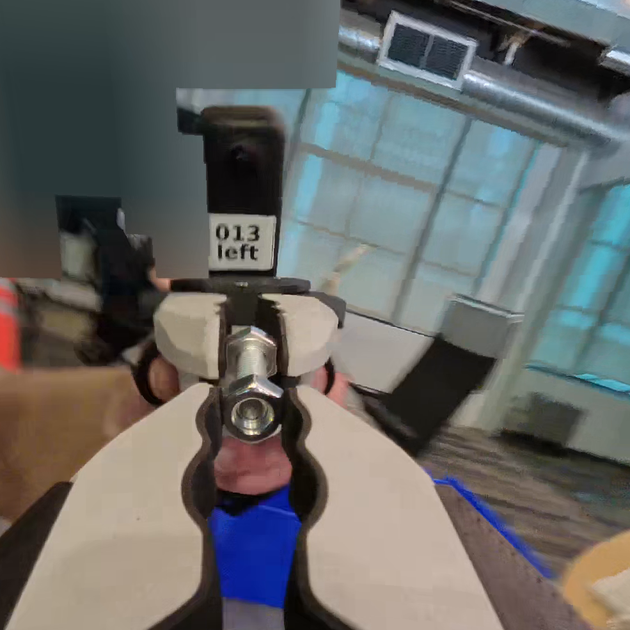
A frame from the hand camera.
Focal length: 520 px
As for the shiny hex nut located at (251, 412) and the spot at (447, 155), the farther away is the spot at (447, 155).
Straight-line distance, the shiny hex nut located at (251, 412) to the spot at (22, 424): 0.8 feet.
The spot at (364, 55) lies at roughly 15.1 feet from the camera.
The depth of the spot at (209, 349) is 0.5 feet.
